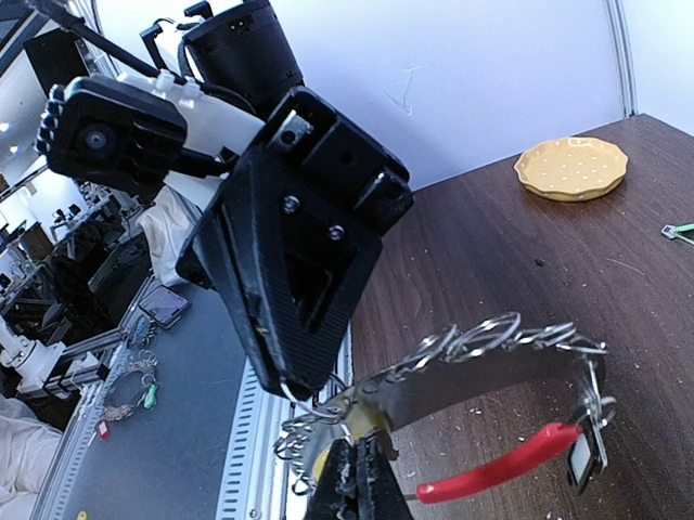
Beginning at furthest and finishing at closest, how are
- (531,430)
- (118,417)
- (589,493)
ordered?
(118,417) > (531,430) > (589,493)

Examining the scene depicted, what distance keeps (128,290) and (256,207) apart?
3.650 metres

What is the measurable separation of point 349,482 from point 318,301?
2.65 inches

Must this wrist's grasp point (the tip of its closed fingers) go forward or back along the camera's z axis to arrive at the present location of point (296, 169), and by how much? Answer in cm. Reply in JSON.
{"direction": "forward", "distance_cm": 5.2}

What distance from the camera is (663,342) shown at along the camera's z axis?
262mm

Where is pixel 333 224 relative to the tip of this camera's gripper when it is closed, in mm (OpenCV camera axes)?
(-9, -67, 47)

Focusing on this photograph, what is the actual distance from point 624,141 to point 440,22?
1.344ft

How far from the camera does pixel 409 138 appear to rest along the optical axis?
0.703 metres

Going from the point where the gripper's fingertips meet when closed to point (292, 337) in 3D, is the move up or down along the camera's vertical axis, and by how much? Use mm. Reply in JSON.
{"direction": "up", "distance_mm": 33}

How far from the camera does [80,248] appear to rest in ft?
10.757

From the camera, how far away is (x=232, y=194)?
4.94 inches

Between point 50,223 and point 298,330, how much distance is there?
421.2 centimetres

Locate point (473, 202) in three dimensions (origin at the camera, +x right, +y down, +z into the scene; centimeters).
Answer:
(20.0, -9.1, 58.2)

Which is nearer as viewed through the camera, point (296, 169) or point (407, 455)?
point (296, 169)

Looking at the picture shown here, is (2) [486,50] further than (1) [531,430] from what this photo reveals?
Yes

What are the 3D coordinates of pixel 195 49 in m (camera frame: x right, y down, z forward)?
(-0.086, -0.114, 0.168)

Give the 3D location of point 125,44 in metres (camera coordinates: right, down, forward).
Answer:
(-0.458, -0.429, 0.561)

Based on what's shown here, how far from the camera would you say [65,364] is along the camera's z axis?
72.2 cm

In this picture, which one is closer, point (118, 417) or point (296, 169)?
point (296, 169)

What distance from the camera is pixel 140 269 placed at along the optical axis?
3414mm

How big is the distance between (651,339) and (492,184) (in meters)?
0.391

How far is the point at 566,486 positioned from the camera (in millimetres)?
218

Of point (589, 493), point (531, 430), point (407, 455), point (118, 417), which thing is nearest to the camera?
point (589, 493)

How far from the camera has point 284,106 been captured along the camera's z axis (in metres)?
0.140

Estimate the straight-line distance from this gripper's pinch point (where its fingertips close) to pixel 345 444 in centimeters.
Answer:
1.0

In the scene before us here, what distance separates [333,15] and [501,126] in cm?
39.7

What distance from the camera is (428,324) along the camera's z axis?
42.2 cm
